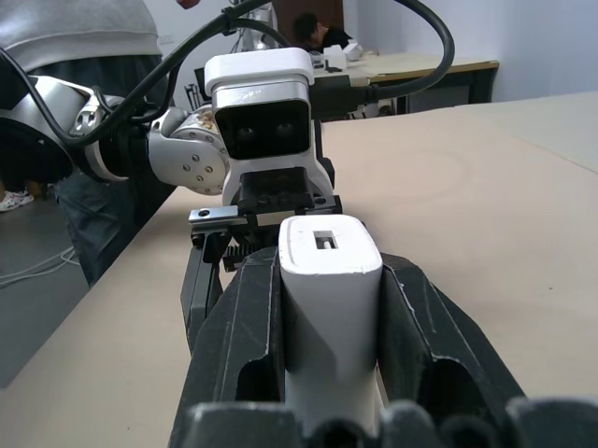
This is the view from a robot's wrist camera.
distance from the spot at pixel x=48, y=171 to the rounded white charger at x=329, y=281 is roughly 271 mm
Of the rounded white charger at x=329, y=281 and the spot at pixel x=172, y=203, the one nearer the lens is the rounded white charger at x=329, y=281.
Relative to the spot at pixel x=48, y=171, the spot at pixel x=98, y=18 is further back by 436 mm.
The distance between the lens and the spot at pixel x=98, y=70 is 716 mm.
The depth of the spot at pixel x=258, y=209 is 170 mm.
